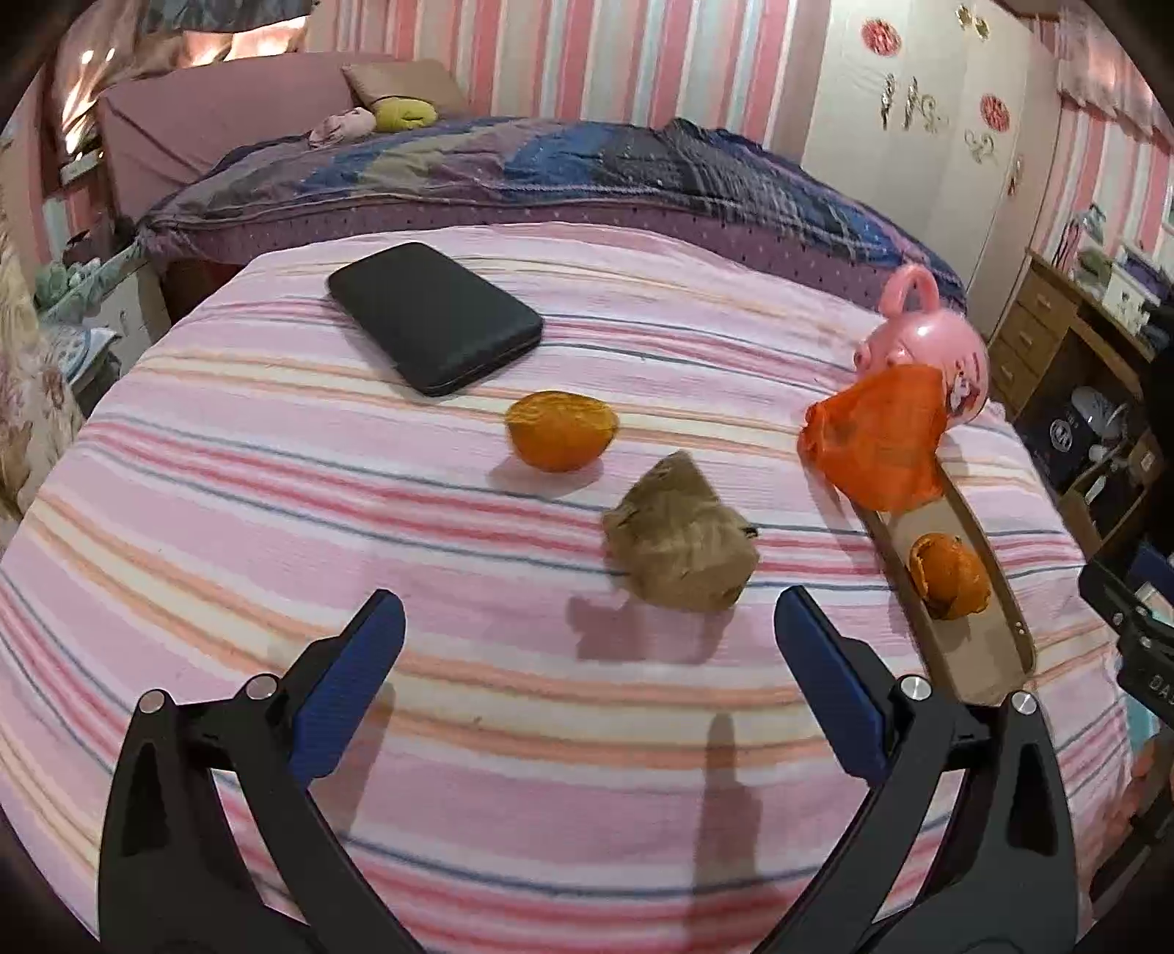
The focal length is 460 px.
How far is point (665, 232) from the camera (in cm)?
67.9
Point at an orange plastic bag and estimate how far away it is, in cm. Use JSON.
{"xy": [880, 448], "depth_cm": 15.9}
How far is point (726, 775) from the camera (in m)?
0.104
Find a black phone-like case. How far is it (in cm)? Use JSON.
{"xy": [433, 327], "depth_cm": 22.1}
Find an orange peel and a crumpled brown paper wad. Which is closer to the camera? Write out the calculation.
Orange peel: at (561, 430), depth ≈ 16.8 cm
Crumpled brown paper wad: at (679, 540), depth ≈ 12.3 cm
Compare the depths: 12.3 < 16.8
Closer to the camera: crumpled brown paper wad
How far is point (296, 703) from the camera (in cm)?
6.1
